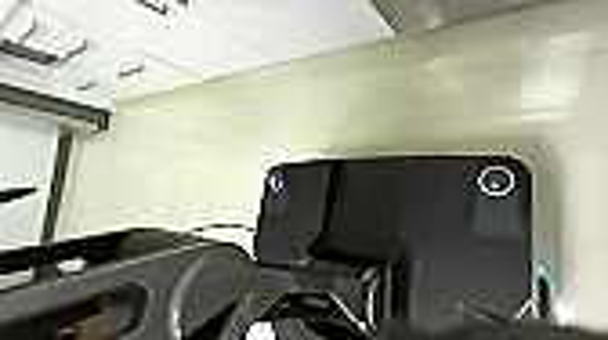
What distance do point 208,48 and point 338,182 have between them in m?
0.749

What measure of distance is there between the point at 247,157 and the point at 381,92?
64.3cm

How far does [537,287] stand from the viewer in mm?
523

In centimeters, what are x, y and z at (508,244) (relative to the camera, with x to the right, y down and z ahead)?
(34.4, 12.6, 54.7)

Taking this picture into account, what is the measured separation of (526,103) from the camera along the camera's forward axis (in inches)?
31.57

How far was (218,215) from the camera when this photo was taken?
1.483 metres

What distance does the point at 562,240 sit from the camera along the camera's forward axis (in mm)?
713

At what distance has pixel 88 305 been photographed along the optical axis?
246 mm

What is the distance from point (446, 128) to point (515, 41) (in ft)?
0.879

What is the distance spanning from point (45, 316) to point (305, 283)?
1.071 ft

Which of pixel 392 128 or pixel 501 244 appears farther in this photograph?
pixel 392 128

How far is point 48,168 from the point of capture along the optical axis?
112.96 inches

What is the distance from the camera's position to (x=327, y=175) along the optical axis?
2.688 ft

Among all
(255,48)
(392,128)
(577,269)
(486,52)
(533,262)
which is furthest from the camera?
(255,48)

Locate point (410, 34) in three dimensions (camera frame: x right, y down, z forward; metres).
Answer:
(0.334, -0.421, 1.015)

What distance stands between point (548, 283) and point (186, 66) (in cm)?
143.1

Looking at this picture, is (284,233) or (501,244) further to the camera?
(284,233)

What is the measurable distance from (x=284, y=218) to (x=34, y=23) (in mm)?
1160

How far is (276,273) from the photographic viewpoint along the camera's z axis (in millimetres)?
421

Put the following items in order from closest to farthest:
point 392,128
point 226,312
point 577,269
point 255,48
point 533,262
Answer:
point 226,312
point 533,262
point 577,269
point 392,128
point 255,48

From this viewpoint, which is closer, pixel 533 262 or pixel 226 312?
pixel 226 312

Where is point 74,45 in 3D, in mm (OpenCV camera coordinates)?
(-931, -506, 1325)

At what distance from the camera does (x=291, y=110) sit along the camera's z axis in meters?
1.292
